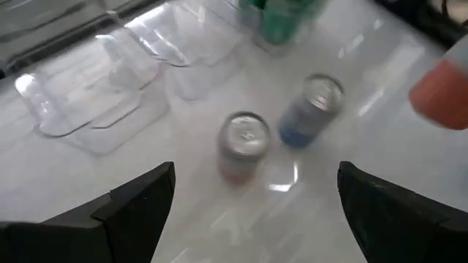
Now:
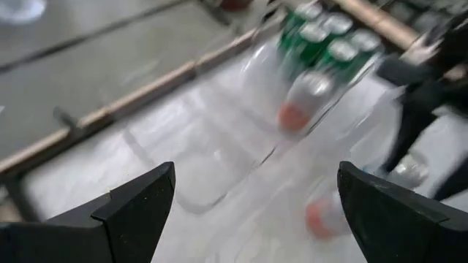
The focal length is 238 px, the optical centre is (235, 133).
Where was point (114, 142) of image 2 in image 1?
[24, 81]
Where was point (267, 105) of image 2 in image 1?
[202, 44]
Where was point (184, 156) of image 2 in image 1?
[97, 96]
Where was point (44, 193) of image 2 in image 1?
out of view
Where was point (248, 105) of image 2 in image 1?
[181, 44]
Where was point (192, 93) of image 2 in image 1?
[119, 32]
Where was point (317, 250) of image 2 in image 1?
[230, 199]
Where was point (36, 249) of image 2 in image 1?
on the gripper
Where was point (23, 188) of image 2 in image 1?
out of view
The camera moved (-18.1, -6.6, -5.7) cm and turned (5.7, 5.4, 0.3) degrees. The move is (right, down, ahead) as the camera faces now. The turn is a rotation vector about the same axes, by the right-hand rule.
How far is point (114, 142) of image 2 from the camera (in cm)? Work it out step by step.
In image 1: (24, 81)
Lens distortion: small
Corrected for the turn = (24, 81) rotated by (-5.7, -5.4, -0.3) degrees = (-16, 103)
Shift in x = -16 - 114 = -130 px
Pixels from centre = -16 - 235 = -251 px
Depth = (focal length * move right - pixels from centre * move ahead) / shift = (238 * (-18.1) - (-251) * (-5.7)) / (-130) = (-4307.8 - 1430.7) / (-130) = -5738.5 / (-130) = 44.1 cm
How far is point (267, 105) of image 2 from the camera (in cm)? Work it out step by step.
In image 1: (202, 44)
Lens distortion: small
Corrected for the turn = (202, 44) rotated by (-5.7, -5.4, -0.3) degrees = (180, 69)
Shift in x = 180 - 267 = -87 px
Pixels from centre = 180 - 235 = -55 px
Depth = (focal length * move right - pixels from centre * move ahead) / shift = (238 * (-18.1) - (-55) * (-5.7)) / (-87) = (-4307.8 - 313.5) / (-87) = -4621.3 / (-87) = 53.1 cm
